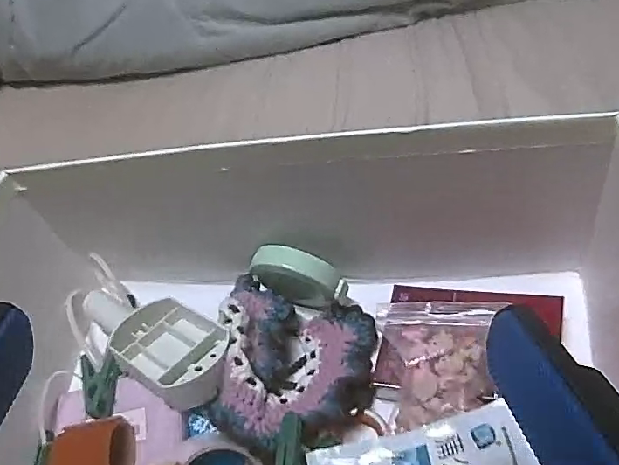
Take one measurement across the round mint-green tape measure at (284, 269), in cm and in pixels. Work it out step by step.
Real size ~ 4.7 cm
Opposite edges: (253, 255), (337, 294)
Size in pixels = sqrt((337 - 253)**2 + (294 - 255)**2) = 93 px
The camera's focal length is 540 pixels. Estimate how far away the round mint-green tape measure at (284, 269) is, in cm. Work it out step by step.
Depth = focal length * real size / size in pixels = 540 * 4.7 / 93 = 27.3 cm
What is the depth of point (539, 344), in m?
0.09
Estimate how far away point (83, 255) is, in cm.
32.1
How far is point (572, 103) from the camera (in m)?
0.37
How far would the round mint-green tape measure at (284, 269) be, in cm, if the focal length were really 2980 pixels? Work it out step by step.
Depth = focal length * real size / size in pixels = 2980 * 4.7 / 93 = 150.6 cm
